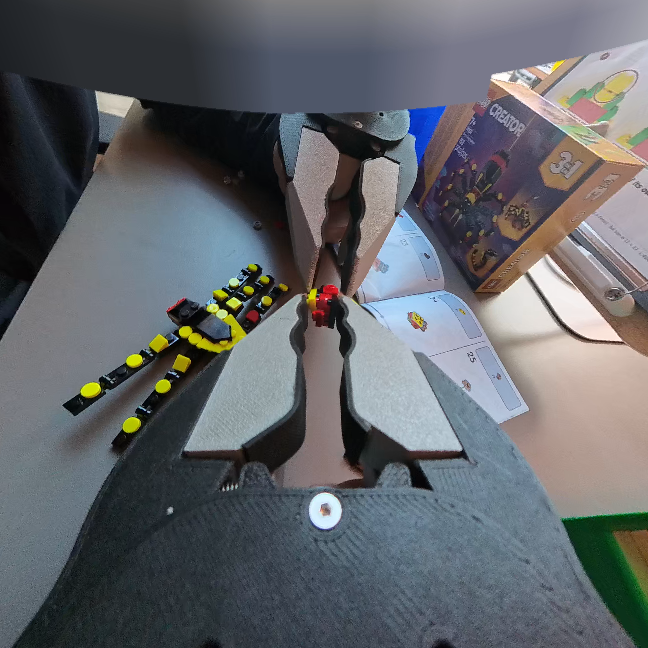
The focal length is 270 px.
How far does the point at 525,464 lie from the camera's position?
0.062 m

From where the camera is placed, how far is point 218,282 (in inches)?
8.97

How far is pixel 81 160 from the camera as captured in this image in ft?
0.808

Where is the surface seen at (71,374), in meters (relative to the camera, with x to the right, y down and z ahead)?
(-0.153, 0.031, 0.165)

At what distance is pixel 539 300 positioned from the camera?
0.319 meters

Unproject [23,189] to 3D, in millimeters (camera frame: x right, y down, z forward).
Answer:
(-206, -93, 187)

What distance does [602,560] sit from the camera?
13.5 cm

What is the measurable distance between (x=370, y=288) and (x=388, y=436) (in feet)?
0.656

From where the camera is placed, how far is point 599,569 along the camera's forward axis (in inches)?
5.33

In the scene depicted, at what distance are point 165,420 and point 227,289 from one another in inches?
6.15

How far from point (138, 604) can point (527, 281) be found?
416 mm

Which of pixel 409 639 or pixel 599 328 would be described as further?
pixel 599 328

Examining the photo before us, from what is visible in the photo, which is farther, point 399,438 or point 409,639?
point 399,438

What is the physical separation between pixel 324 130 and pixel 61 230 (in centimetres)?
22.6

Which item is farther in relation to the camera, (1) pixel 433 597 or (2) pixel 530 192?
(2) pixel 530 192

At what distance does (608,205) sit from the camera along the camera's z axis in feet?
0.828

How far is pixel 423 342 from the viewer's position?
0.234 metres
